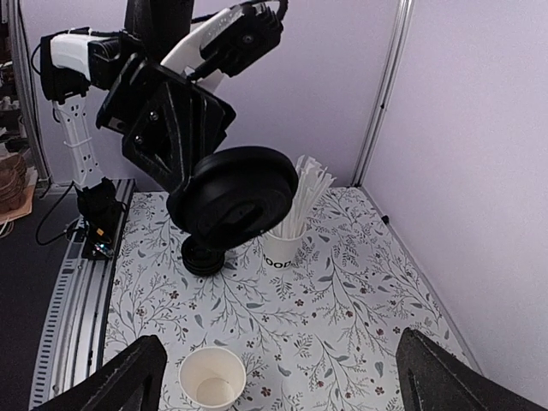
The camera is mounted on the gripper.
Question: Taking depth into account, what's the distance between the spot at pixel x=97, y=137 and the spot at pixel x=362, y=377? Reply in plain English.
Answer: It comes to 0.869m.

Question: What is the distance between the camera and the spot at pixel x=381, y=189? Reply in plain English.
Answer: Around 0.858m.

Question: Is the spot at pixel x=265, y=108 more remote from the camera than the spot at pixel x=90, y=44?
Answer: Yep

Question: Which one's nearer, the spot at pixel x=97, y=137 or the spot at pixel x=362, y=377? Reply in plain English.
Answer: Looks like the spot at pixel x=362, y=377.

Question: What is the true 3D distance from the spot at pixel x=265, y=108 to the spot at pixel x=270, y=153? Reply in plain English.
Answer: Around 0.650m.

